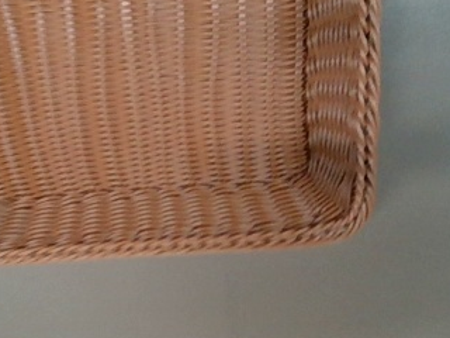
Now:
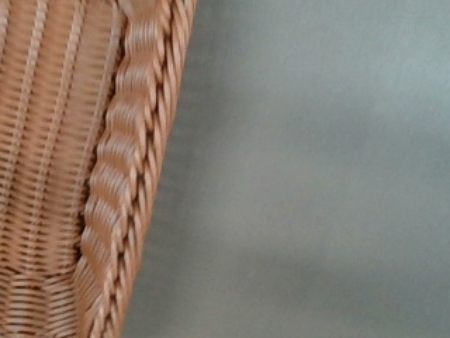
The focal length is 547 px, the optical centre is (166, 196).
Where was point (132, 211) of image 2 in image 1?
[367, 96]
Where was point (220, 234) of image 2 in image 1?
[406, 105]
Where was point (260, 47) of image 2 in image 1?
out of view
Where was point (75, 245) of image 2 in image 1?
[305, 147]
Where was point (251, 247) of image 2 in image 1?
[432, 107]
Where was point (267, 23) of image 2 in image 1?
out of view
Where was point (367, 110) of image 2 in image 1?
out of view
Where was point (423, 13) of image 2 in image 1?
out of view
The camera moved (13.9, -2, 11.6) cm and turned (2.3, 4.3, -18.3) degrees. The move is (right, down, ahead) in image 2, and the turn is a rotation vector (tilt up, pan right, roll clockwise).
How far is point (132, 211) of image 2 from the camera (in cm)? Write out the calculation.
In image 1: (367, 96)
Lens distortion: small
Corrected for the turn = (367, 96) rotated by (-2.3, -4.3, 18.3) degrees = (338, 180)
Disparity in x = 338 − 132 = 206 px
Pixels from centre = 338 − 166 = 172 px
Depth = (focal length × move right − pixels from centre × move ahead) / disparity = (547 × 13.9 − 172 × 11.6) / 206 = (7603.3 − 1995.2) / 206 = 5608.1 / 206 = 27.2 cm
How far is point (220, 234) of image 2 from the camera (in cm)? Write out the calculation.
In image 1: (406, 105)
Lens distortion: small
Corrected for the turn = (406, 105) rotated by (-2.3, -4.3, 18.3) degrees = (371, 200)
Disparity in x = 371 − 220 = 151 px
Pixels from centre = 371 − 166 = 205 px
Depth = (focal length × move right − pixels from centre × move ahead) / disparity = (547 × 13.9 − 205 × 11.6) / 151 = (7603.3 − 2378) / 151 = 5225.3 / 151 = 34.6 cm
